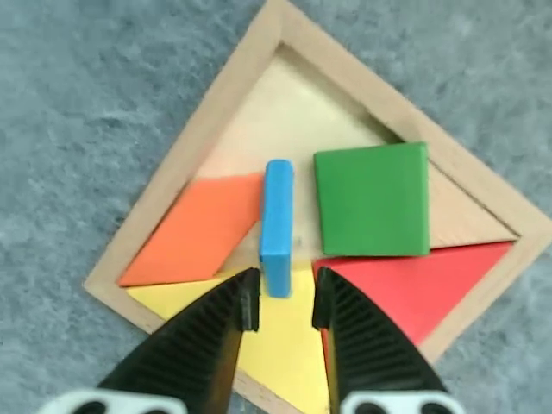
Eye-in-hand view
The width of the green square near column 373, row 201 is 35 millimeters.
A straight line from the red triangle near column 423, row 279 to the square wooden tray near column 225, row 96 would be 91 millimeters long.
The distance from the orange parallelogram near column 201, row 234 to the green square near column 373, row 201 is 60 millimeters.
